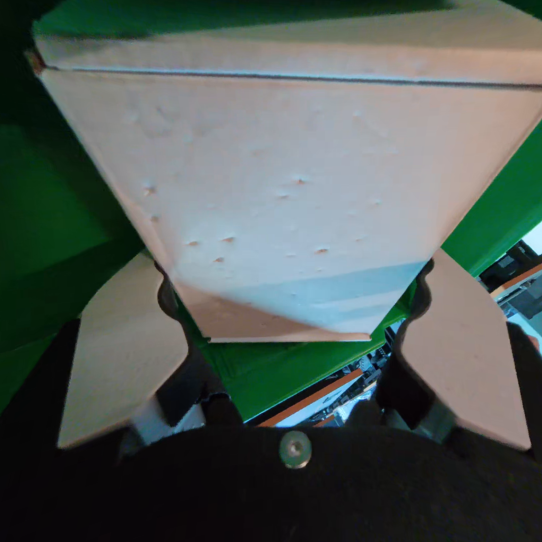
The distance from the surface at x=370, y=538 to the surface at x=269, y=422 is 134 cm.
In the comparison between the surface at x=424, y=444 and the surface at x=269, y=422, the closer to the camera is the surface at x=424, y=444.
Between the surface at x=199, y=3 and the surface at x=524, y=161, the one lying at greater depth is the surface at x=524, y=161.
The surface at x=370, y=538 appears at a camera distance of 4 cm.
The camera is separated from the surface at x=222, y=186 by 7 cm.
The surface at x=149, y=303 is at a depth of 9 cm.
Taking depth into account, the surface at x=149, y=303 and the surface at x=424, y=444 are 8 cm apart.
